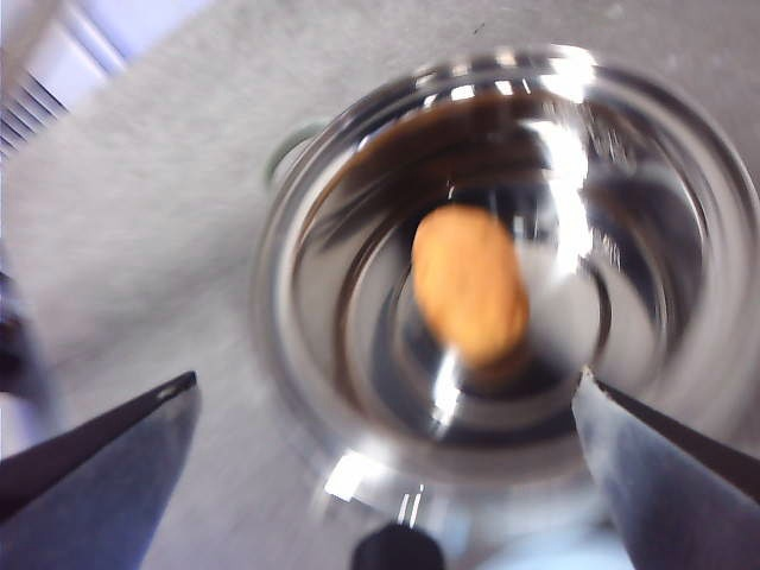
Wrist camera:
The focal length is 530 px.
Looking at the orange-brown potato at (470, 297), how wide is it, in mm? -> 56 mm
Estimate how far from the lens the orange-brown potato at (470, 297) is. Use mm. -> 273 mm
